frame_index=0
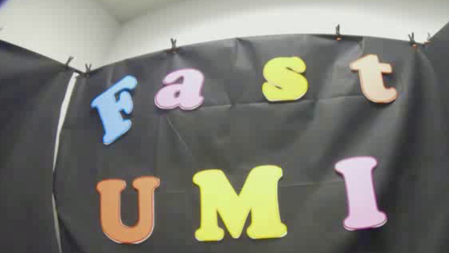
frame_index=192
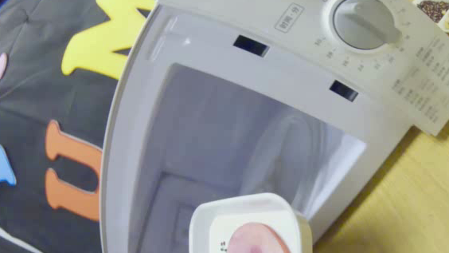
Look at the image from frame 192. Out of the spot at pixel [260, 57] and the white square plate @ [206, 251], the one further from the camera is the white square plate @ [206, 251].
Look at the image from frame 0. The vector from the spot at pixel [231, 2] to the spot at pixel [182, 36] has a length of 48.8 cm.
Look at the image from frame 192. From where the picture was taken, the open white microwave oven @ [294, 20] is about 13.2 cm away.
